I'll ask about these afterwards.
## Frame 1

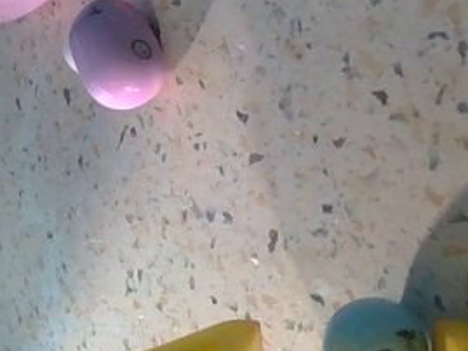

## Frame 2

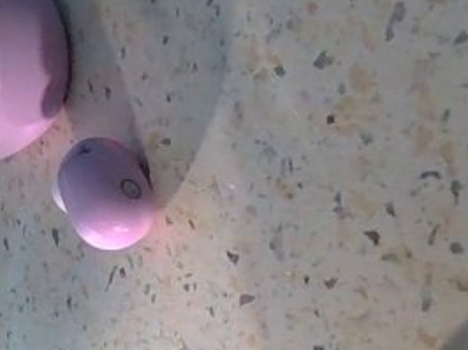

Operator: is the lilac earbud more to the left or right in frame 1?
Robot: Left.
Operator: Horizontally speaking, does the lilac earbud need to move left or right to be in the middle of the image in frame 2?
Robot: Right.
